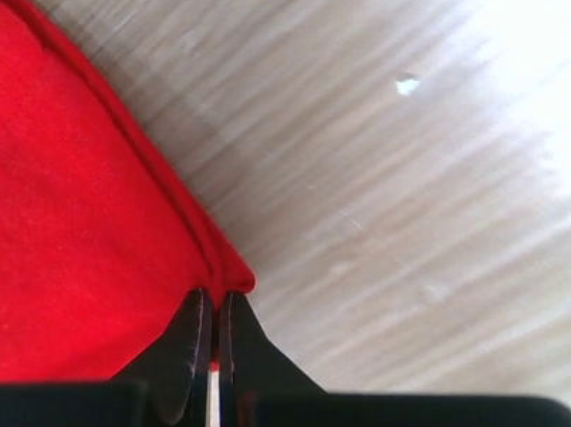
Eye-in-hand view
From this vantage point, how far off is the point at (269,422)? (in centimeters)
3.4

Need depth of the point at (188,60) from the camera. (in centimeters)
14.0

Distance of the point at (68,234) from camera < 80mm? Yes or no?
No.

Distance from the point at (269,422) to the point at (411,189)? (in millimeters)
119

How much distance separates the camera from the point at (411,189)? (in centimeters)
14.6

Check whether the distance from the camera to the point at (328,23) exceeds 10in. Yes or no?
No.

